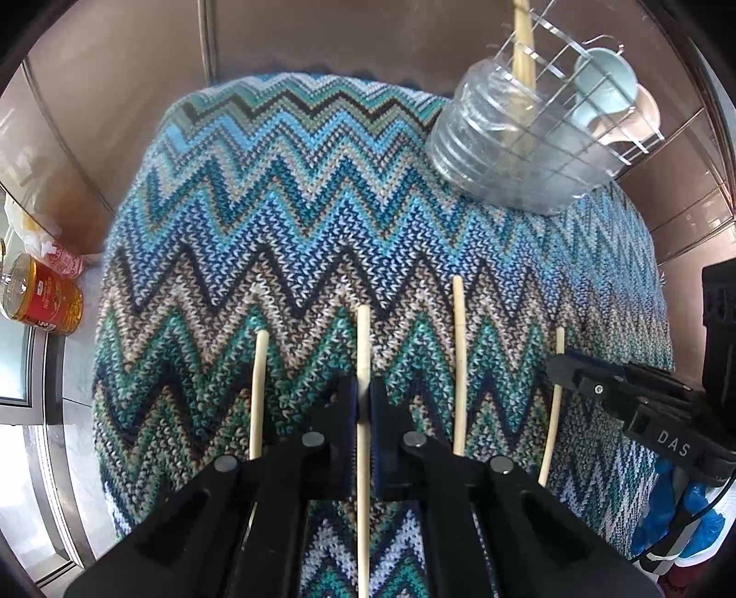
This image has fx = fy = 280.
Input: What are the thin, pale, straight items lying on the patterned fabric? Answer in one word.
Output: Sticks
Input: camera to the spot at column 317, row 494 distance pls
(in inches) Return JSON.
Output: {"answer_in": 2.5}
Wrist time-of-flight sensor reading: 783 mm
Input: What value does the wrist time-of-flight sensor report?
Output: 783 mm
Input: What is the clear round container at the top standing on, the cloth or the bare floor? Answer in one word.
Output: Cloth
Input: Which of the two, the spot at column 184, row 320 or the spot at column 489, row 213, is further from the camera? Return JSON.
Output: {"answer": "spot at column 489, row 213"}
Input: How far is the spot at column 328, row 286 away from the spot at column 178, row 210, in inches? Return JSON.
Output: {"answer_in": 3.8}
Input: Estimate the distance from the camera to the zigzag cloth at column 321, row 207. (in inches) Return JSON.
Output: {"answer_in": 5.8}
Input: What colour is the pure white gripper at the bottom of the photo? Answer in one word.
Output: Black
